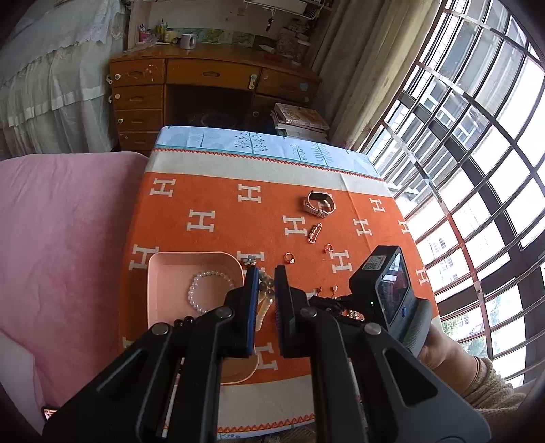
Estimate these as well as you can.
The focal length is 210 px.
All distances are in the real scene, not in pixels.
Kindly provide the distance between the spot at pixel 336,249 and the spot at pixel 396,196. about 66.0cm
Tell me how far into the scene the spot at pixel 396,196 sits, measured from the camera. about 84.0cm
Could you tell me how far apart the spot at pixel 249,108 and the spot at pixel 395,102 really are? about 80.8cm
Please tell me the depth of the spot at pixel 347,94 as seen from the camera. about 82.6cm
the spot at pixel 443,260 further from lens than the spot at pixel 249,108
Yes or no? no
